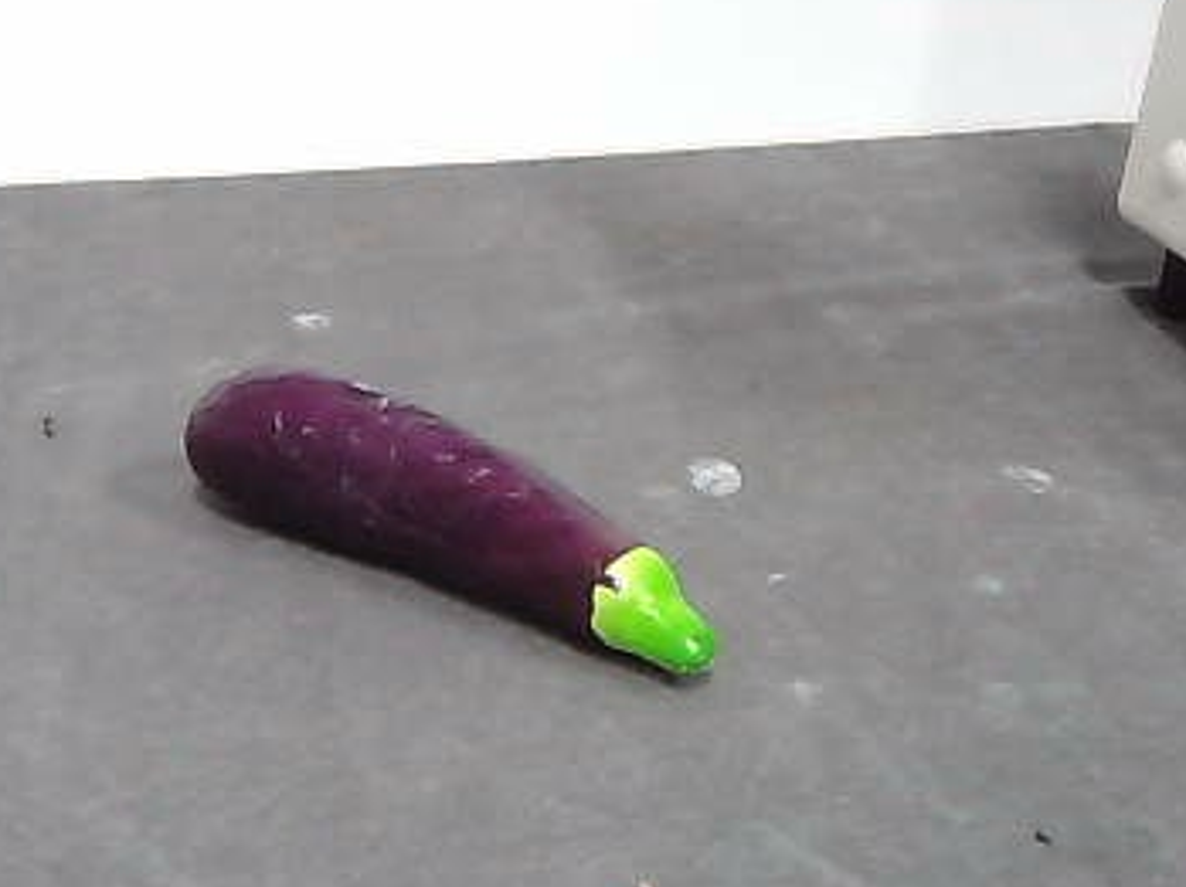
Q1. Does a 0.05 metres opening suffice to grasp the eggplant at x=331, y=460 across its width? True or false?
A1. true

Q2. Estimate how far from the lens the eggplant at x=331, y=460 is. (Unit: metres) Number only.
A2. 0.402

